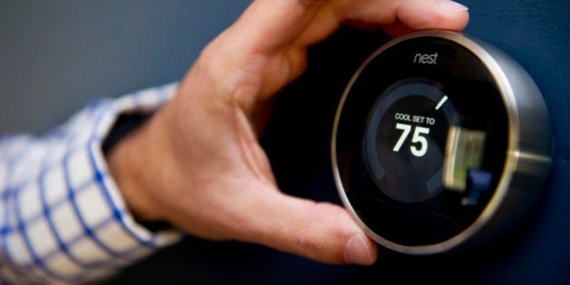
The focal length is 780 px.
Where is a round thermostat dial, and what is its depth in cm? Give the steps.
Location: (440, 143)
Edges: (384, 244), (492, 47)
Span in pixels = √((492 − 384)² + (244 − 47)²) = 225 px
Physical span ≈ 8.0 cm
Depth = focal length × physical span / span in pixels = 780 × 8.0 / 225 = 27.7 cm
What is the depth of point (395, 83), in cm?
29.1
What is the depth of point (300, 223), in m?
0.307
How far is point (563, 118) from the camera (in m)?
0.285
